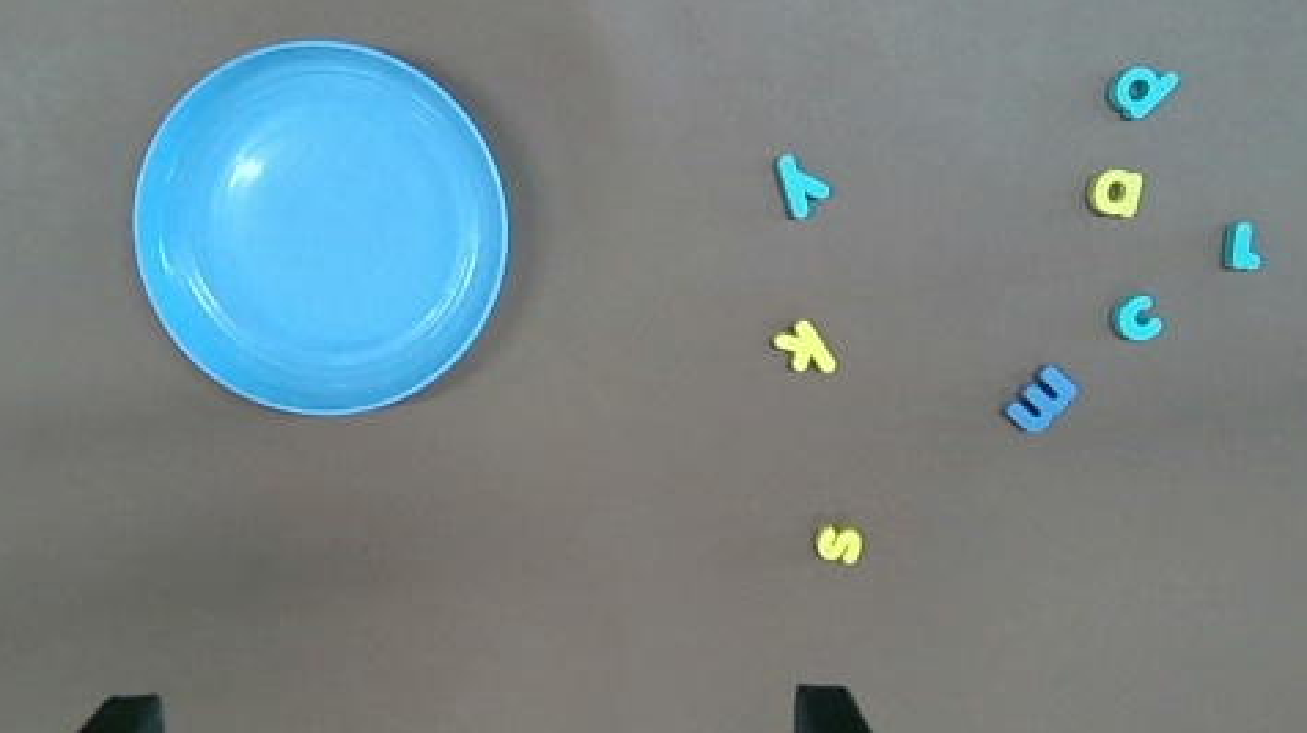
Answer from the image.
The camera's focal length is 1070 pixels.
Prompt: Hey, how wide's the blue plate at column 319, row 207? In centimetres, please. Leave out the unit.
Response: 19.5

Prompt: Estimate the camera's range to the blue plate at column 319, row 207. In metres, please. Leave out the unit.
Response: 0.578

